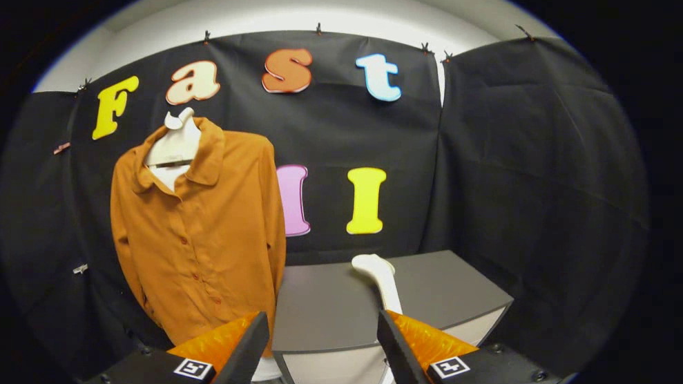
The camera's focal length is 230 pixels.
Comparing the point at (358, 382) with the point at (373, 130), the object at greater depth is the point at (373, 130).
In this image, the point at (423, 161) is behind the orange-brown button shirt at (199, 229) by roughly 573mm.
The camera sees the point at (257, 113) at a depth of 763mm.
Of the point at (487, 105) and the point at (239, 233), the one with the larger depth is the point at (487, 105).
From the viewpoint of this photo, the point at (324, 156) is 852mm away.
